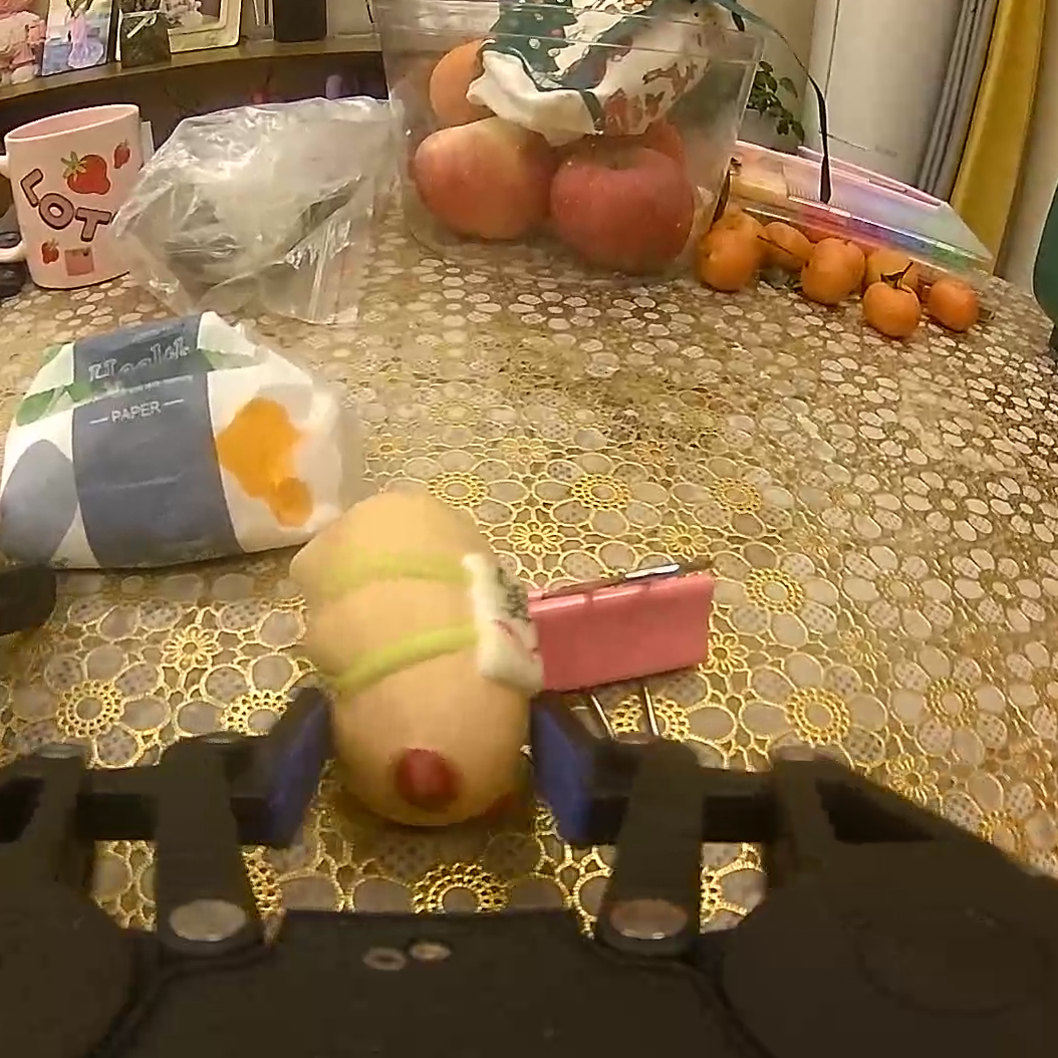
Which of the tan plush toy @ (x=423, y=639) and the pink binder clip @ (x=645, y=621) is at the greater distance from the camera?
The more distant is the pink binder clip.
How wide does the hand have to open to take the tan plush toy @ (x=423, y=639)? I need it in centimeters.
Close to 4.0 centimeters.
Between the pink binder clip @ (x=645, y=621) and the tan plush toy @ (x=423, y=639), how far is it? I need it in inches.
I get 2.8 inches.
